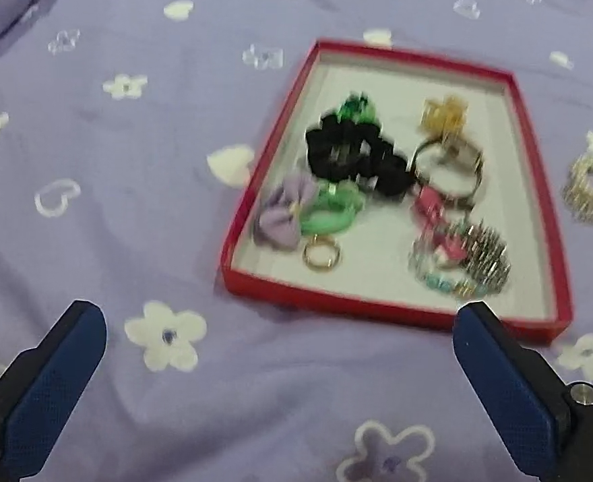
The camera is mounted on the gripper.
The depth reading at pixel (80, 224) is 255 mm.
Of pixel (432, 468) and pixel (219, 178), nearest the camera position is pixel (432, 468).
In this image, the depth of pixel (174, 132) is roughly 324 mm.
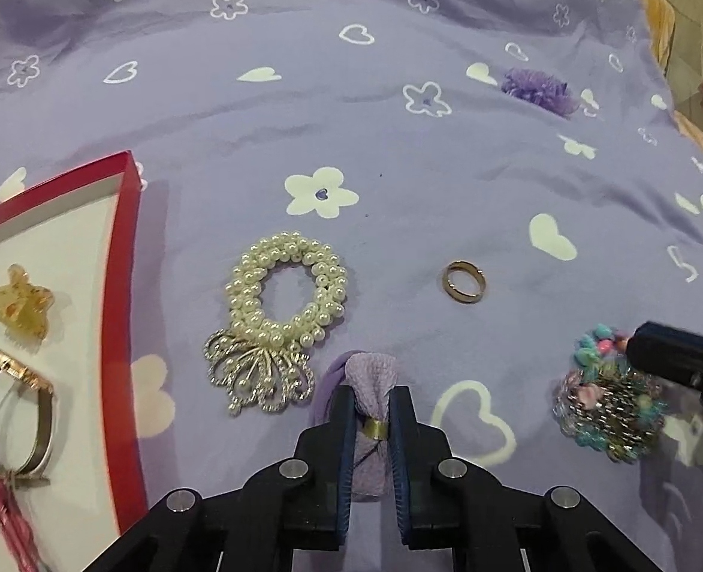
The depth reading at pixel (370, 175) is 223 mm.
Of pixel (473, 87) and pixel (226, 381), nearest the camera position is pixel (226, 381).
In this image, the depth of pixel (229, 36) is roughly 298 mm.
